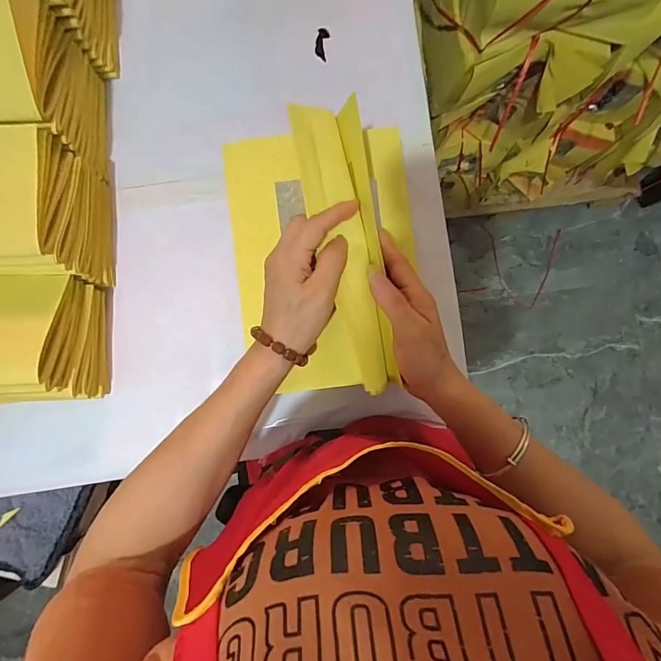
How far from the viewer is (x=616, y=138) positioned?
3.078ft

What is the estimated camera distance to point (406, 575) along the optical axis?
17.3cm

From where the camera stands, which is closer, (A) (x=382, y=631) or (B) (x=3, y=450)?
(A) (x=382, y=631)

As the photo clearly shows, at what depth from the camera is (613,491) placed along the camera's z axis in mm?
1329

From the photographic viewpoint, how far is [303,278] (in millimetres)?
298

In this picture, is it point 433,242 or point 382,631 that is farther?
point 433,242

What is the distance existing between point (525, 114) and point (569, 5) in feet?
0.89

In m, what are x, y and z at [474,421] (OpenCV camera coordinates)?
(0.109, 0.068, 0.305)

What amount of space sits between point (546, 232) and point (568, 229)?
6.7 cm

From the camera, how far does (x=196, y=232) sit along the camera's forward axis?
469 mm

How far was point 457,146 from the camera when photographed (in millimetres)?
933

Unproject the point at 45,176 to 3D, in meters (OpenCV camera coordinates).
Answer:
(-0.256, -0.138, 0.366)

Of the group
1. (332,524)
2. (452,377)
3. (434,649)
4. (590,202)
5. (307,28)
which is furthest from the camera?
(590,202)

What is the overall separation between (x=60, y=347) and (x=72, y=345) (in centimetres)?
1.6

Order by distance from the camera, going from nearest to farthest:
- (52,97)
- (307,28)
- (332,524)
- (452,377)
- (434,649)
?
(434,649)
(332,524)
(452,377)
(52,97)
(307,28)

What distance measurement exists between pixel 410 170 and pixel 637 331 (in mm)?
1308

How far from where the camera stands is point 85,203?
41.5 centimetres

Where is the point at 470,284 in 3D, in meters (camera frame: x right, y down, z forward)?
(0.475, -0.155, 1.365)

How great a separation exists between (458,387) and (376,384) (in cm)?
6.3

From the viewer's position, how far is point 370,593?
166mm

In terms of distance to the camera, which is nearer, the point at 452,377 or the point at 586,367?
the point at 452,377

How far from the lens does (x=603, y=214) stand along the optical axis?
53.13 inches

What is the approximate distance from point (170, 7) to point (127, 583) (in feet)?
2.01
